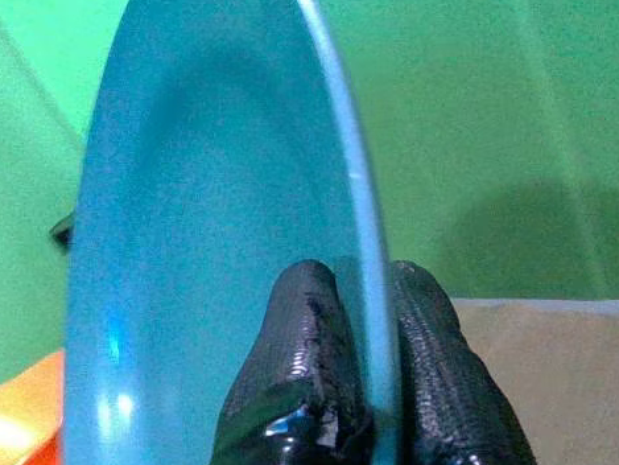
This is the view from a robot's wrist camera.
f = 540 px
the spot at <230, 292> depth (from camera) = 151 millimeters
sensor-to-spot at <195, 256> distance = 171 millimeters
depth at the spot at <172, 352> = 188 millimeters
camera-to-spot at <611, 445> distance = 259 millimeters
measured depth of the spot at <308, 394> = 61 millimeters
